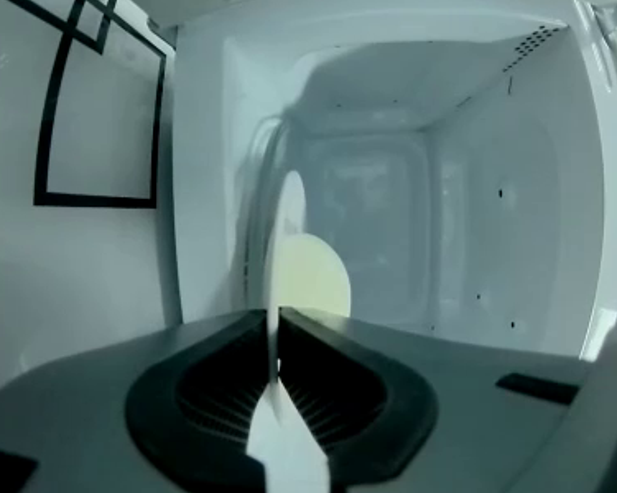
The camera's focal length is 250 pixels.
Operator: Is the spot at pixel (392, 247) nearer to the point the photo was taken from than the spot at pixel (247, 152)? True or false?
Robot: False.
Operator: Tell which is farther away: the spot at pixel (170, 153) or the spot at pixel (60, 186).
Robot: Looking at the spot at pixel (170, 153) and the spot at pixel (60, 186), the one further back is the spot at pixel (170, 153).
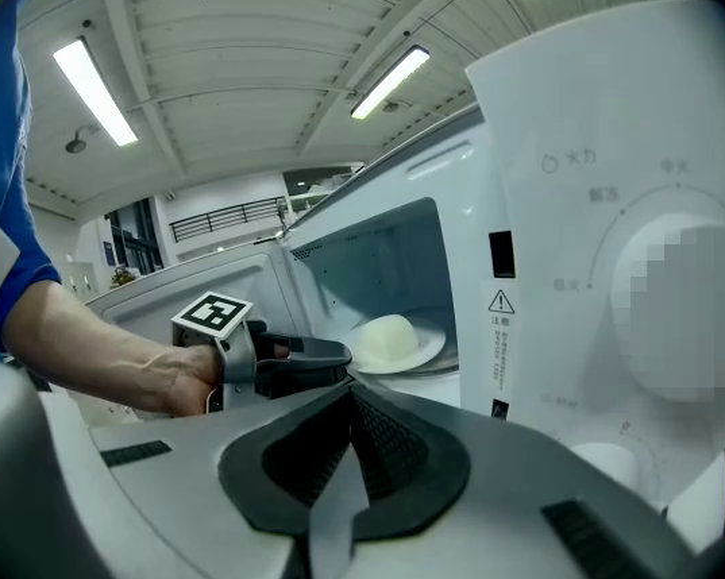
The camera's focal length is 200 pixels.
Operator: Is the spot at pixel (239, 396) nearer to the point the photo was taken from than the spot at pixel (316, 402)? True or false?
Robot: False.
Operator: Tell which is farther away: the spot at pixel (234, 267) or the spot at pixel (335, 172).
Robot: Looking at the spot at pixel (234, 267) and the spot at pixel (335, 172), the one further back is the spot at pixel (335, 172).
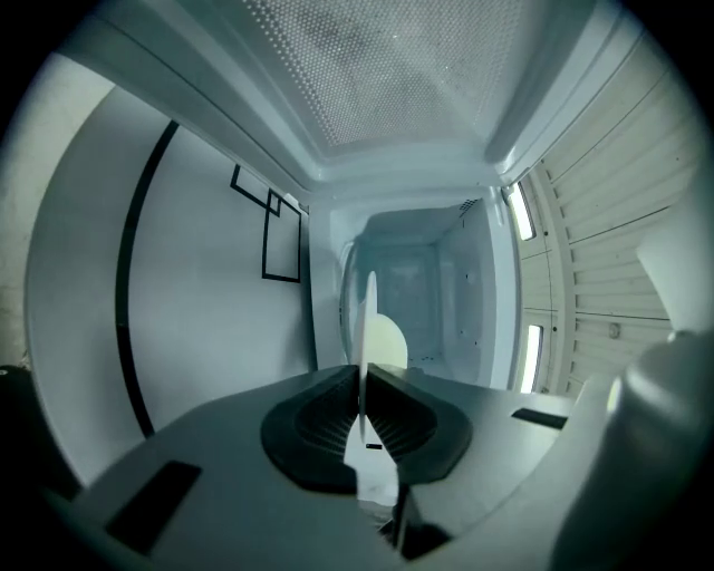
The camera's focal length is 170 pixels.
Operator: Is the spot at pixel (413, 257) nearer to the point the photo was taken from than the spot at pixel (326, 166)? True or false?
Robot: False.
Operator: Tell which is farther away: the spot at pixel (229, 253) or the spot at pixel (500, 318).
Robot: Looking at the spot at pixel (229, 253) and the spot at pixel (500, 318), the one further back is the spot at pixel (500, 318).
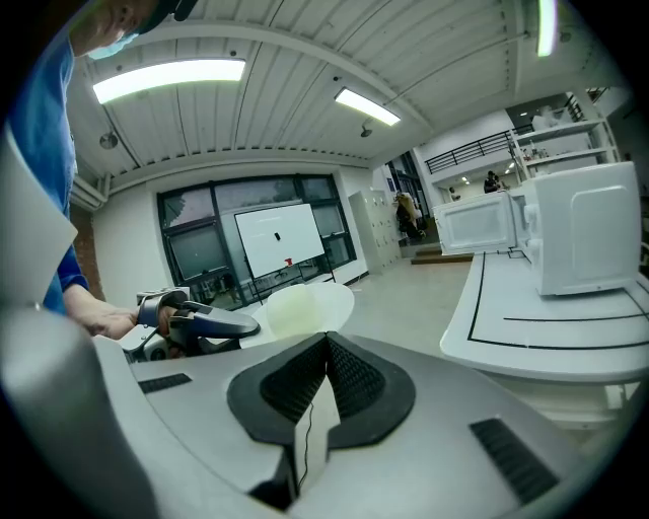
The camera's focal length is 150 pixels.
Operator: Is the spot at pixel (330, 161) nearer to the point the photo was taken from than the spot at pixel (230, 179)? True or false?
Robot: False.
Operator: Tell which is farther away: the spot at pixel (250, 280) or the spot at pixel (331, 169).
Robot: Looking at the spot at pixel (250, 280) and the spot at pixel (331, 169), the one further back is the spot at pixel (331, 169).
